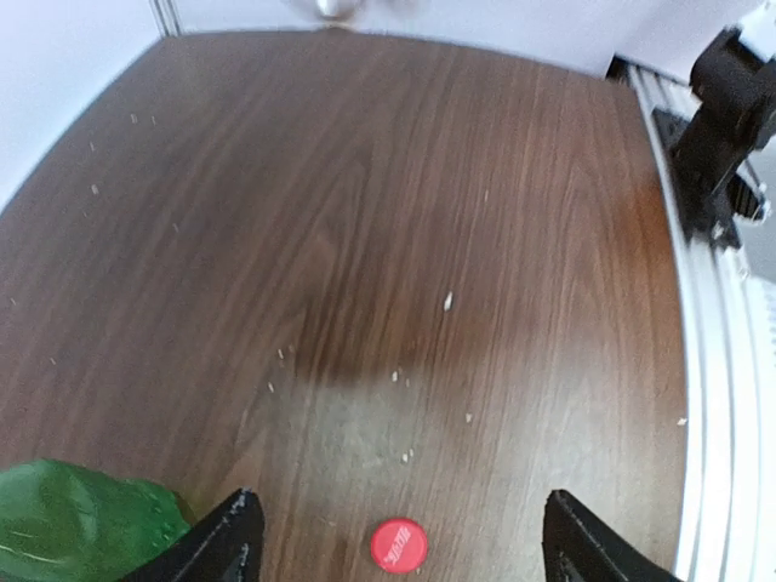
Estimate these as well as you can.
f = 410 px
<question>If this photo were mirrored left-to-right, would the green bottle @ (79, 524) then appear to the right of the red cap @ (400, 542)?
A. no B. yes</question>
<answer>B</answer>
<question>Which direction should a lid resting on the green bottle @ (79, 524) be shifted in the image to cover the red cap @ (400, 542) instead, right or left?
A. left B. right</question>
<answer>B</answer>
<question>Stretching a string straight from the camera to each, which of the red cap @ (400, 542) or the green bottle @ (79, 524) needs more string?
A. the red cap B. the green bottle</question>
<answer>A</answer>
